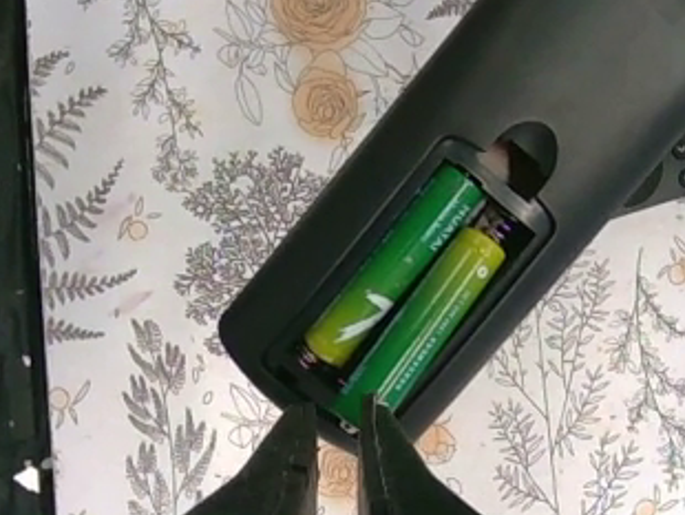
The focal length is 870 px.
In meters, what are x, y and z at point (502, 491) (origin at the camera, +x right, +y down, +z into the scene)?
(0.067, 0.098, 0.358)

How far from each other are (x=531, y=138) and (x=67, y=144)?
232 millimetres

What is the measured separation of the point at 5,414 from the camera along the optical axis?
1.109ft

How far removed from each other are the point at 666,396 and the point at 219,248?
19.8 cm

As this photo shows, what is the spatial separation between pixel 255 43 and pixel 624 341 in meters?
0.196

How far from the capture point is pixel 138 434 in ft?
1.120

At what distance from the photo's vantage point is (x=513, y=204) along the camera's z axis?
6.15 inches

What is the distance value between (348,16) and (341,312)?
8.69 inches

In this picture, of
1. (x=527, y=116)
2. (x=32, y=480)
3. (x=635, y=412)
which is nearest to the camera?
(x=527, y=116)

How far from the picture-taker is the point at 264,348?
0.164 m

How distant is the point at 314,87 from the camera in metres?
0.352

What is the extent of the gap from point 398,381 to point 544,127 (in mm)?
53

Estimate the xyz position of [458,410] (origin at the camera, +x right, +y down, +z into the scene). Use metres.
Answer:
(0.048, 0.063, 0.356)

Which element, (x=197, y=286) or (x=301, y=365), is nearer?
(x=301, y=365)

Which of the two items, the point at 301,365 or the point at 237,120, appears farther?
the point at 237,120

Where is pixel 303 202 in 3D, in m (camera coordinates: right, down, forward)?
(-0.015, -0.022, 0.351)

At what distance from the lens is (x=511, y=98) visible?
0.156m

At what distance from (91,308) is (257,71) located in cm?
11.4

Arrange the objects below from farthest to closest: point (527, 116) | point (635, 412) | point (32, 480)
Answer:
point (635, 412), point (32, 480), point (527, 116)

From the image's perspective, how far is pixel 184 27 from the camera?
0.347 metres

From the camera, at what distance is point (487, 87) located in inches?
6.14

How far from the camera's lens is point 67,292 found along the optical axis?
1.114ft
